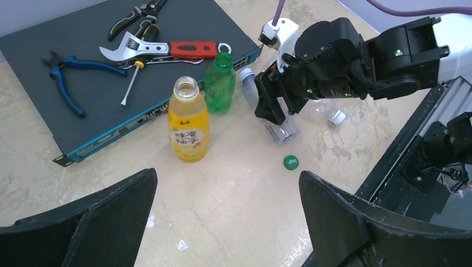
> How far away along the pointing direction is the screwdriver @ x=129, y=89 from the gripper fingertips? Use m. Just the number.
0.279
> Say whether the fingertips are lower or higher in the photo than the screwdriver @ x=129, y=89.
lower
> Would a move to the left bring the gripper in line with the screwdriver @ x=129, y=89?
yep
